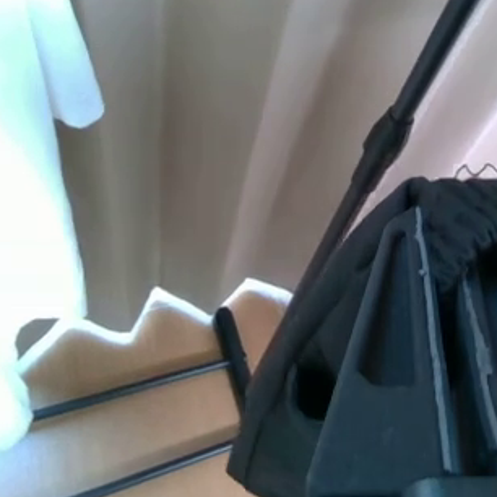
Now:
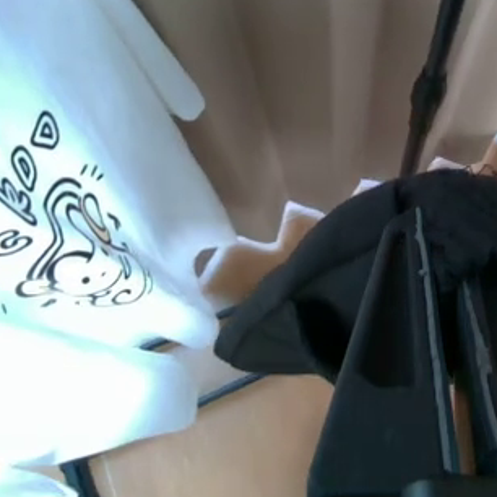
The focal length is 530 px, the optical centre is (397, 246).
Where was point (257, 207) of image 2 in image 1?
[120, 284]
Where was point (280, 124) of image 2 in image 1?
[175, 187]
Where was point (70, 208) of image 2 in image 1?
out of view
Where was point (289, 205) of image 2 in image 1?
[156, 292]
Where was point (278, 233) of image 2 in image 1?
[135, 323]
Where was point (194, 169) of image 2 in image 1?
[59, 201]
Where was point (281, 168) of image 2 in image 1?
[161, 249]
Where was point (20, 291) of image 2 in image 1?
out of view
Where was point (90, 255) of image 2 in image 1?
out of view
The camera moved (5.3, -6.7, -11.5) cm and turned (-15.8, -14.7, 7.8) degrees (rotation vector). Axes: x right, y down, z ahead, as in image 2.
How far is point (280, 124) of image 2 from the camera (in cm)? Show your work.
Same point in image 1: (175, 187)
Lens distortion: small
With the camera's turn undone = (175, 187) rotated by (15.8, 14.7, -7.8) degrees = (298, 63)
Shift in y = 63 - 124 = -61 px
Pixels from centre = 63 - 246 = -183 px
Depth = (focal length · move down - pixels from centre · move ahead) / shift = (530 · (-6.7) - (-183) · (-11.5)) / (-61) = (-3551 - 2104.5) / (-61) = -5655.5 / (-61) = 92.7 cm
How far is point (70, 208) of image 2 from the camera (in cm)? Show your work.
Same point in image 1: out of view, so can't triangulate
Depth by eye ≈ 48.6 cm
